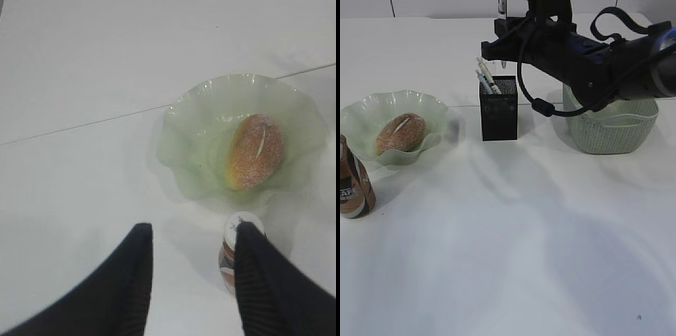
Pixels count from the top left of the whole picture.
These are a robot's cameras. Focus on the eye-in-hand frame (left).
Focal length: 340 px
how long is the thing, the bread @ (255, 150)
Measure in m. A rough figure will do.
0.10 m.
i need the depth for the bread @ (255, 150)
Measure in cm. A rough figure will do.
43 cm.
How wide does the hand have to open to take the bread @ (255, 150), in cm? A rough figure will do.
7 cm.
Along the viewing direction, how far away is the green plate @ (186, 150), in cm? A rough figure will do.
50 cm.
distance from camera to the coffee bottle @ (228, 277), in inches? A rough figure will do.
13 in.
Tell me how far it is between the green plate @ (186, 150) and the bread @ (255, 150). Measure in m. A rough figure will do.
0.11 m.
